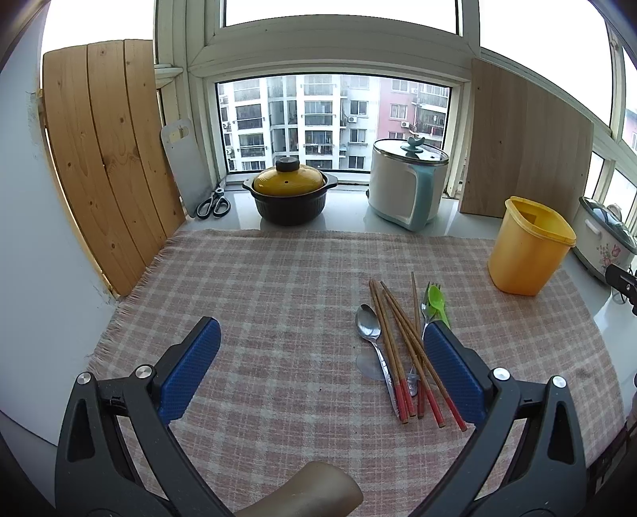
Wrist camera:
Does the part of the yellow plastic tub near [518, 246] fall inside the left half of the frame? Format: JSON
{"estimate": "no"}
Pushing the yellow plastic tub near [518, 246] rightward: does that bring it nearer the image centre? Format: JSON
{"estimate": "no"}
